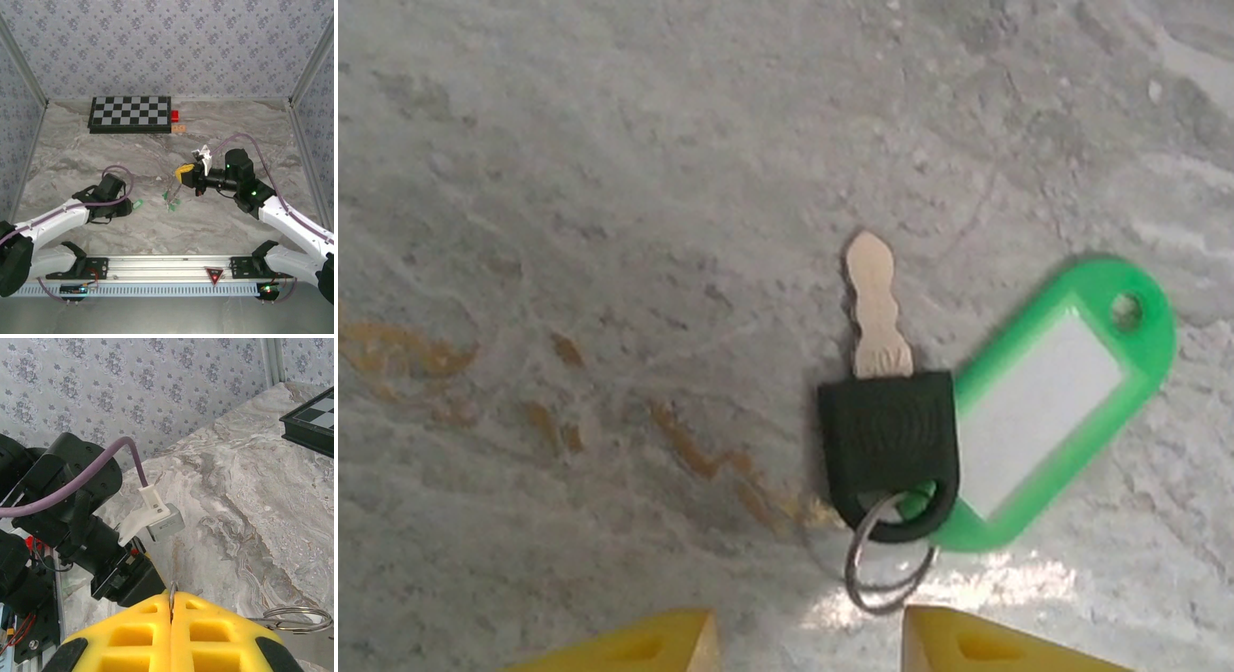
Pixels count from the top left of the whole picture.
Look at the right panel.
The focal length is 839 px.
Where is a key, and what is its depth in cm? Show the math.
Pixel: (883, 426)
Endpoints: (871, 232), (898, 542)
Apparent size = sqrt((898 - 871)^2 + (542 - 232)^2) = 311 px
True size ≈ 4.1 cm
Depth = focal length * true size / apparent size = 839 * 4.1 / 311 = 11.1 cm
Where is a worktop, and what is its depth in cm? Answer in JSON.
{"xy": [424, 150], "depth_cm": 9.3}
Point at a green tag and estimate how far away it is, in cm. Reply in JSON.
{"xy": [1058, 387], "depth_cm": 11.8}
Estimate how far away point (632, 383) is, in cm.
10.3
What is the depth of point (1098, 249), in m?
0.119
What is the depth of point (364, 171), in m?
0.092
